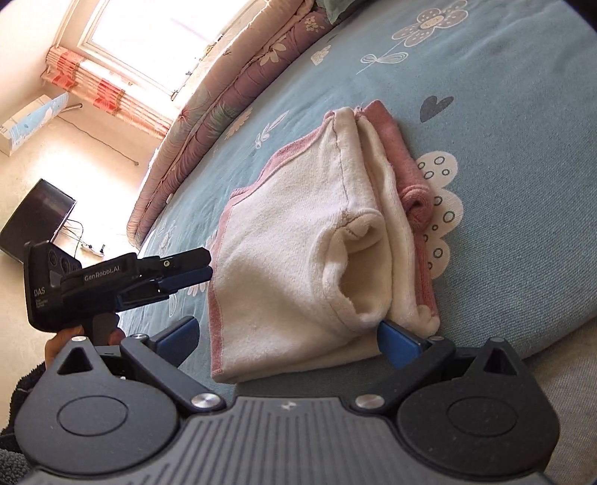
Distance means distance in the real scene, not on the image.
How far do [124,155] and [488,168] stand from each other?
10.408 feet

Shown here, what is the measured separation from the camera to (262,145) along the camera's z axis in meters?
0.55

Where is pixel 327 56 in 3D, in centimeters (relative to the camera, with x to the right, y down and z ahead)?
(9.4, -48.0, 53.6)

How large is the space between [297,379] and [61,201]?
2.40m

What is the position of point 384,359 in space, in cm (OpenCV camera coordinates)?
(5.4, 5.8, 14.2)

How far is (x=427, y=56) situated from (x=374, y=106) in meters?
0.13

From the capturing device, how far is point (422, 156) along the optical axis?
20.5 cm

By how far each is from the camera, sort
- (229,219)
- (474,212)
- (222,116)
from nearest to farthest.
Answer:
(474,212)
(229,219)
(222,116)

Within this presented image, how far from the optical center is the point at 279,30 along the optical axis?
2.457 feet

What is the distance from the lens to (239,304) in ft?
0.69

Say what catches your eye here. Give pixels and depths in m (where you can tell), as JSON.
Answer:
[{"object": "window", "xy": [156, 40]}, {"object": "rolled floral quilt", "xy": [231, 100], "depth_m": 0.936}]

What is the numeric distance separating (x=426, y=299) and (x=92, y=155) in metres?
3.06

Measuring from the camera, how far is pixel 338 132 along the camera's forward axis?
239mm

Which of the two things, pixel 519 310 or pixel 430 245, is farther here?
pixel 430 245

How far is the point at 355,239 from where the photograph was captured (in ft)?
0.50

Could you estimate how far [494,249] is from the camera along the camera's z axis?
131 mm

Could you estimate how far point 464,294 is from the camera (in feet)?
0.45

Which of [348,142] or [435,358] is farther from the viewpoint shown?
[348,142]
